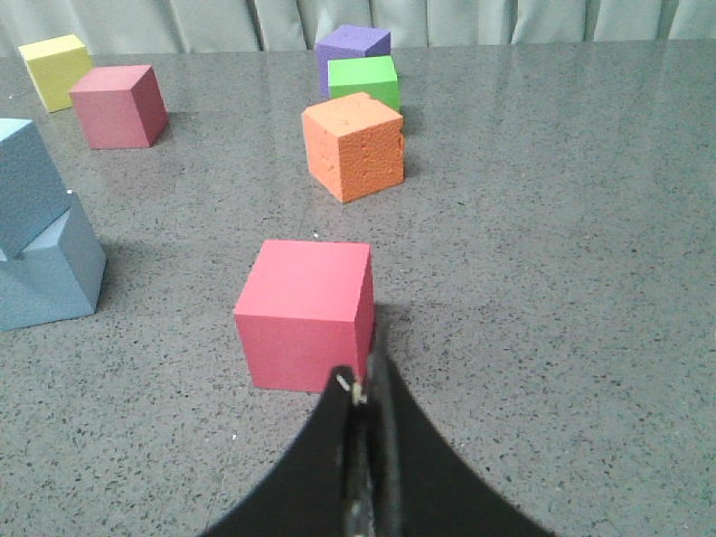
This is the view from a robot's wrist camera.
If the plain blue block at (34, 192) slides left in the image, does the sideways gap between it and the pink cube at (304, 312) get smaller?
no
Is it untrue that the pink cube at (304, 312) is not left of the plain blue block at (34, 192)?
no
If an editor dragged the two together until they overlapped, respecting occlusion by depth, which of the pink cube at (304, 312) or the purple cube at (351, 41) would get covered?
the purple cube
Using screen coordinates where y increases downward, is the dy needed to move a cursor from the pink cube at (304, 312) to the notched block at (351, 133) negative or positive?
negative
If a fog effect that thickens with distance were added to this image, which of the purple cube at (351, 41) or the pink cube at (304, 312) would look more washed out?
the purple cube
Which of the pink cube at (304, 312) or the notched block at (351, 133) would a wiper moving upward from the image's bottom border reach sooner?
the pink cube
